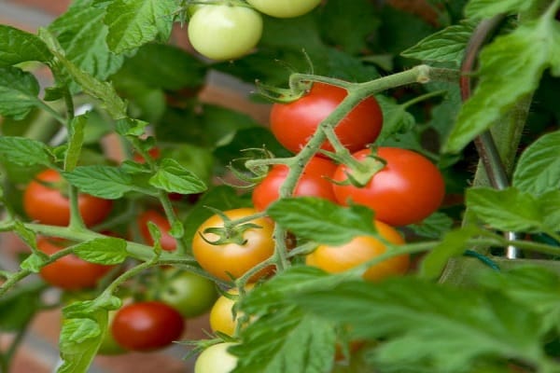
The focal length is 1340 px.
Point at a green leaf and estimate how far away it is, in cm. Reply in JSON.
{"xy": [322, 219], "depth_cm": 52.2}
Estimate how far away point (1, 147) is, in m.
0.66
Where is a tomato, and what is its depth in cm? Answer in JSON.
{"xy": [396, 186], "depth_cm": 59.7}
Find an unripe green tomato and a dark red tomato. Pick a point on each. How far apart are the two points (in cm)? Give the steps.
Unripe green tomato: pixel (224, 31), depth ~ 63.3 cm
Dark red tomato: pixel (317, 110), depth ~ 62.3 cm
Gap in the image plane ~ 5.8 cm
Depth gap = 63.3 - 62.3 = 1.0 cm
Distance = sqrt(gap in the image plane**2 + depth gap**2) = sqrt(5.8**2 + 1.0**2) = 5.9 cm
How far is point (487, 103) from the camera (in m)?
0.50
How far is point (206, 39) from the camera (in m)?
0.64
